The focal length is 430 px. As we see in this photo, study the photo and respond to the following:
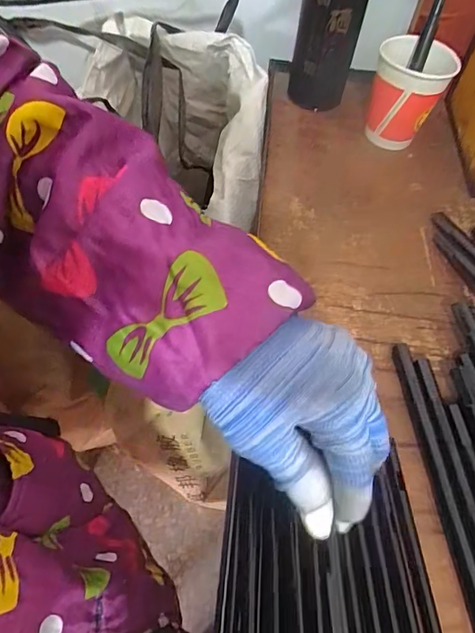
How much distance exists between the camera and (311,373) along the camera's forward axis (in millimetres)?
178

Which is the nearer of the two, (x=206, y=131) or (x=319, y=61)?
(x=319, y=61)

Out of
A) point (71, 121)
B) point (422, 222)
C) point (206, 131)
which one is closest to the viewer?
point (71, 121)

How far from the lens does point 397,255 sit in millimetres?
386

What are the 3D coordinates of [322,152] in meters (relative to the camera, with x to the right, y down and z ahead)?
(0.090, -0.173, 0.457)

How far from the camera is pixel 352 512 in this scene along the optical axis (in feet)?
0.637

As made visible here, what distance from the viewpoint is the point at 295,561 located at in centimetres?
24.8

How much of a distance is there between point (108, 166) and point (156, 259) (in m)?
0.066

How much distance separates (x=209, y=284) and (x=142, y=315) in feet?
0.109

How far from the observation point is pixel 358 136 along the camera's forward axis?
48.4 centimetres

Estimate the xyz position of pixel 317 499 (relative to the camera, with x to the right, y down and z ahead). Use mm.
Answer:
(36, 82, 193)

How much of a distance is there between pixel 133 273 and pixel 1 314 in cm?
35.3

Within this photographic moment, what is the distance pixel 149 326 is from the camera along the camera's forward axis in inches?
7.48

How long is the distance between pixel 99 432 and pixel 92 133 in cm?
59.9

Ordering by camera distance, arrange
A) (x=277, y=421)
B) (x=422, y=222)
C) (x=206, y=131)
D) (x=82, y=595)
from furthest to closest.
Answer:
(x=206, y=131) → (x=422, y=222) → (x=82, y=595) → (x=277, y=421)

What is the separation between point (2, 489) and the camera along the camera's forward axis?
0.300m

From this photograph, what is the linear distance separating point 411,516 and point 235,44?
18.98 inches

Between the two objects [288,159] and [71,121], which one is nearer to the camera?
[71,121]

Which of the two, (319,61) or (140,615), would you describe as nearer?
(140,615)

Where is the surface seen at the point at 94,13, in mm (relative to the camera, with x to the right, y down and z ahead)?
(-169, -357, 511)

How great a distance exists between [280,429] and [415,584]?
0.141 m

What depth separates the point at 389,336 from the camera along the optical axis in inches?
13.42

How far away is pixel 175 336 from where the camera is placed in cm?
18.6
